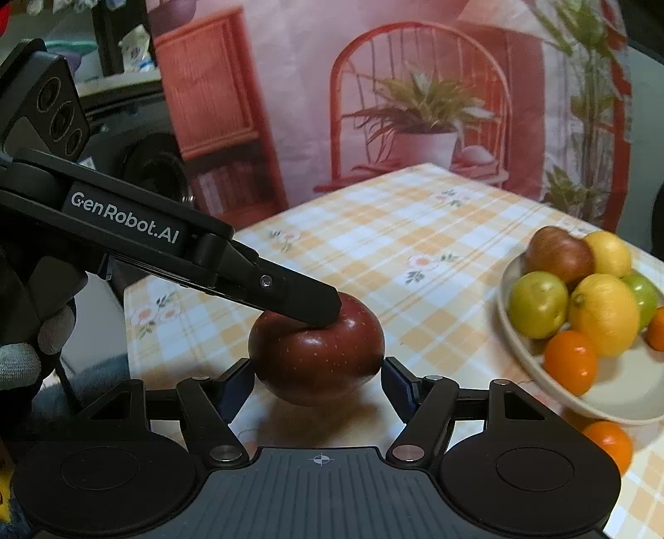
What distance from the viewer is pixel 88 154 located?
0.636m

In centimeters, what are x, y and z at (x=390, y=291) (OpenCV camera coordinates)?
(6.4, 0.1, 26.6)

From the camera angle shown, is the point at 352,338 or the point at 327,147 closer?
the point at 352,338

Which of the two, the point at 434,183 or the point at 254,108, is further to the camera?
the point at 254,108

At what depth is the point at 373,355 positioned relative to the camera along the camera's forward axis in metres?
0.130

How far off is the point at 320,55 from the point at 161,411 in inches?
25.03

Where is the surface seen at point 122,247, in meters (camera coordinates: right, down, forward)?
(-0.050, -0.011, 0.068)

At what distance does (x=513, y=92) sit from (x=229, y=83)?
0.613 meters

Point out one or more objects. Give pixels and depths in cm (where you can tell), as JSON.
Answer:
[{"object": "large dark-red apple", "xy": [319, 356], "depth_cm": 11.9}, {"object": "loose orange", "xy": [608, 441]}, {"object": "checked worktop", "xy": [415, 231], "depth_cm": 34.3}]

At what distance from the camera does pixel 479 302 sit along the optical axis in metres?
0.233

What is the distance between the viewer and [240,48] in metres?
0.458

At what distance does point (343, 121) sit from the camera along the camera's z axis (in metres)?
0.563

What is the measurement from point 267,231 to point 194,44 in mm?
458

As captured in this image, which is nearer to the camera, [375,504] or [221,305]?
[375,504]

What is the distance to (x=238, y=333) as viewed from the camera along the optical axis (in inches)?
10.00

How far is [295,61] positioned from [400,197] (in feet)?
1.162

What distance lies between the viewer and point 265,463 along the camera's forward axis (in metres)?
0.054

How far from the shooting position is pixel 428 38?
0.436 meters
